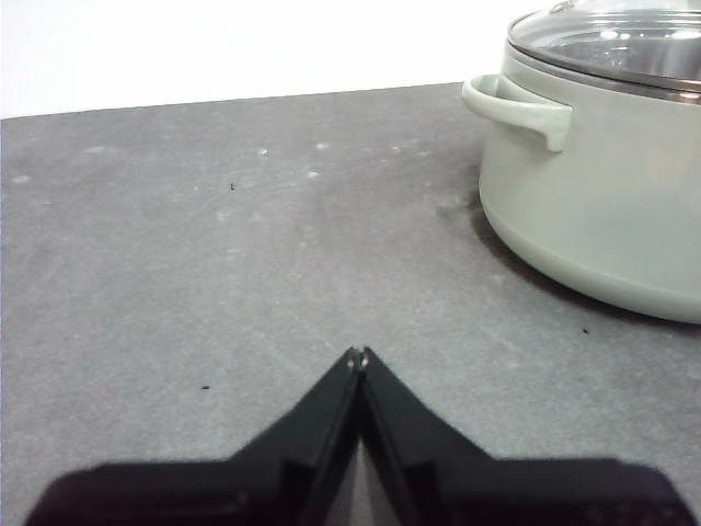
Question: What move in the plane normal to the approach direction makes the tool tip face the lid head-on?
Answer: right 19.8 cm, then up 9.0 cm

Question: Could you tell me how far to the left or right the pot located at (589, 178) is from the fingers?
Answer: right 12.0 cm

Question: What is the up/down distance the TCP must travel in the tool frame to align with the pot?
Answer: up 2.2 cm

Question: how far do the fingers have to go forward to get to the lid
Answer: 29.6 cm

